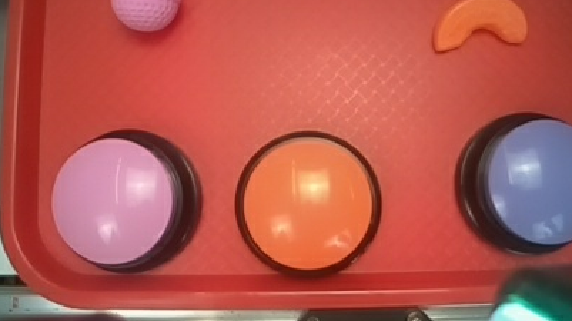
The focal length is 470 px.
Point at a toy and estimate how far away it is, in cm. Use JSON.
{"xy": [478, 22], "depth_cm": 30.0}
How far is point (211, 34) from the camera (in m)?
0.308
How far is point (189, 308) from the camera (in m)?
0.284
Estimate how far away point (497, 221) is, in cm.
27.2
